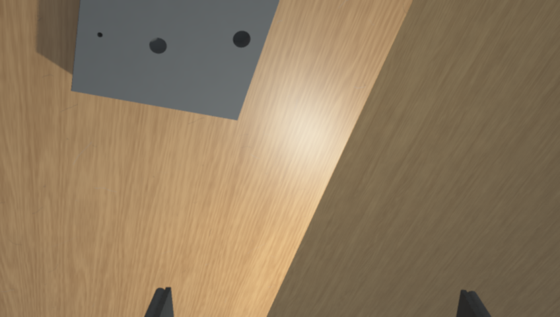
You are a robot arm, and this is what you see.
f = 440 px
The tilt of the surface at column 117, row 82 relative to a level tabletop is 0°.
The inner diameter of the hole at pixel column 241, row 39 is 1.7 cm.
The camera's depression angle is 49°.
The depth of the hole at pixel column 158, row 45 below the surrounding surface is 0.8 cm.
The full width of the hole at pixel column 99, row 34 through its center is 0.5 cm.
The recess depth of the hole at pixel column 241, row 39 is 1.3 cm.
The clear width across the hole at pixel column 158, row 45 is 1.5 cm.
